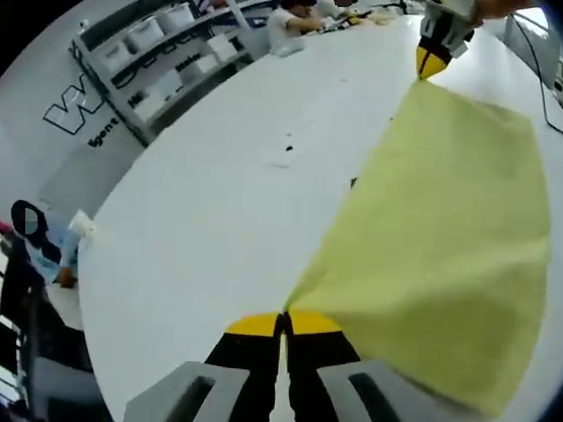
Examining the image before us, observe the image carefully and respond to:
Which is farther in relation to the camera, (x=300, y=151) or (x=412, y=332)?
(x=300, y=151)

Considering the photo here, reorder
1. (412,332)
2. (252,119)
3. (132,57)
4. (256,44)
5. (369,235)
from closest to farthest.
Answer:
(412,332) < (369,235) < (252,119) < (132,57) < (256,44)

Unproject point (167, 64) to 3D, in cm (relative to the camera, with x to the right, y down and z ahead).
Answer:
(-125.7, -165.5, 175.5)

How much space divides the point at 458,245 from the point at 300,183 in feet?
0.558

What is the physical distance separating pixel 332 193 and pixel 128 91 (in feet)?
8.010

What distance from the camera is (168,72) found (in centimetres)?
156.8

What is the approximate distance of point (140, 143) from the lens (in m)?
1.847

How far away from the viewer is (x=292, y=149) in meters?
0.280

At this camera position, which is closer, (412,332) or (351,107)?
(412,332)

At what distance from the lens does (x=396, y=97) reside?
0.272 meters

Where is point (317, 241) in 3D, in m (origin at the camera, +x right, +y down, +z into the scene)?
(0.031, 0.027, 0.187)

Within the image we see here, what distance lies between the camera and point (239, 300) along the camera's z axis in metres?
0.179

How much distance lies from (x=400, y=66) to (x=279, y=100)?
286 mm

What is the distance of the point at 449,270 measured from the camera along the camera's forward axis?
10.6 cm

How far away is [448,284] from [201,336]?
20.8cm

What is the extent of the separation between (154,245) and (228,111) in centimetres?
36.7

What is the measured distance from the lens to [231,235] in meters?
0.229

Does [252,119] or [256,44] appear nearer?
[252,119]

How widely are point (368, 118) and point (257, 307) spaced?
0.271 metres

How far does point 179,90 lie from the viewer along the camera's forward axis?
170.5 cm

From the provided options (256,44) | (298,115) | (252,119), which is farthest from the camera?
(256,44)

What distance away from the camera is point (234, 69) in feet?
7.298

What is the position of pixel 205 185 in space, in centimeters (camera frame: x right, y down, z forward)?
(-11.5, -4.0, 31.2)
